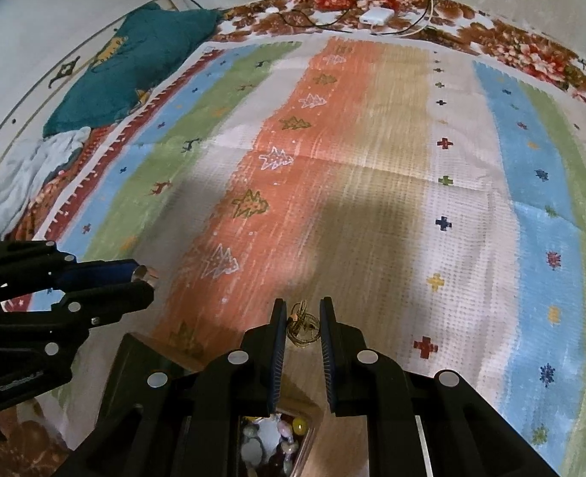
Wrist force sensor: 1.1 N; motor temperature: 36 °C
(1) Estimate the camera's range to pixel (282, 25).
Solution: 57.7 centimeters
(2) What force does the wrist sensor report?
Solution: 1.1 N
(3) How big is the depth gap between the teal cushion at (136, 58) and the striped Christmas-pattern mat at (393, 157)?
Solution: 23.3 centimeters
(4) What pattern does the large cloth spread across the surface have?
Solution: The cloth has multicolored stripes decorated with small stitched-looking motifs.
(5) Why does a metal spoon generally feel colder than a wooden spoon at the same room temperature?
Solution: Metal conducts heat away from the skin faster than wood does.
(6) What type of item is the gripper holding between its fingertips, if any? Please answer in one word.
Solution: Jewelry
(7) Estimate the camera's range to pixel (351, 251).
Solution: 22.3 centimeters
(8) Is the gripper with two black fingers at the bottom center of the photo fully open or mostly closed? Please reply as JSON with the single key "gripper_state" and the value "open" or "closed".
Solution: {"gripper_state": "closed"}
